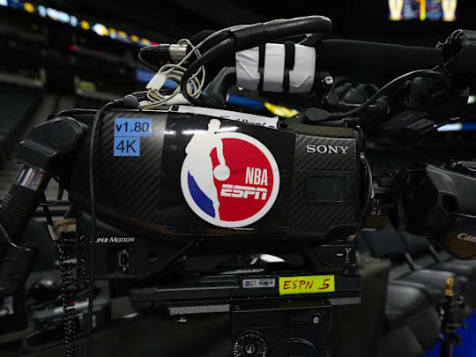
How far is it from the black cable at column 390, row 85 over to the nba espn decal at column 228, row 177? 0.251 meters
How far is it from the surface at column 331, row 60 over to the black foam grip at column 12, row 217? 0.459 meters
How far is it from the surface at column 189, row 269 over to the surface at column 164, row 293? 0.050 meters
